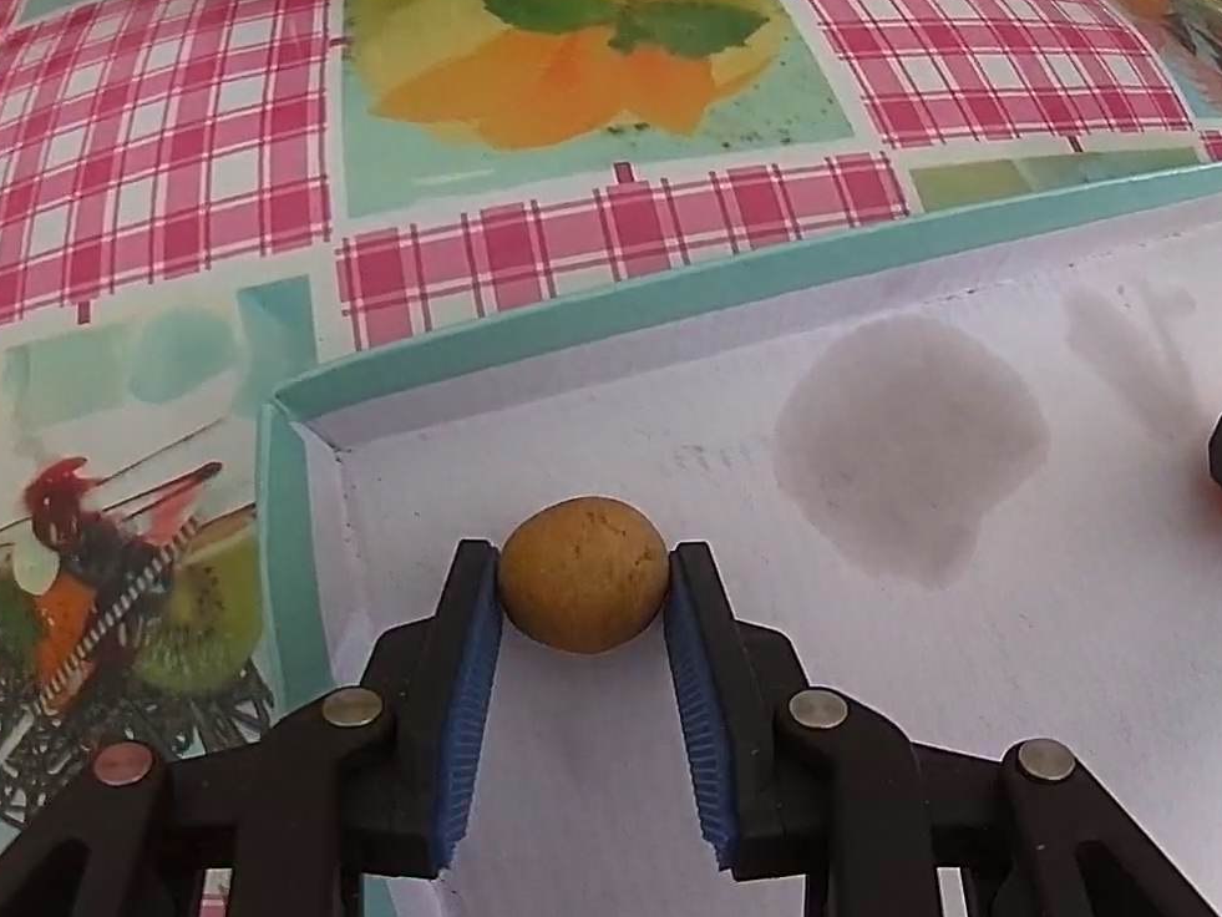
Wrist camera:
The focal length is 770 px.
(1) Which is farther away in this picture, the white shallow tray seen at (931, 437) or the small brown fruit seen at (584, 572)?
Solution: The white shallow tray is the farther one.
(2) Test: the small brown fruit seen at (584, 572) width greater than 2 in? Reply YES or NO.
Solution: NO
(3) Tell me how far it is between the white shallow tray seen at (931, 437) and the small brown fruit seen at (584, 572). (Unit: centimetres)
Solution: roughly 7.7 cm
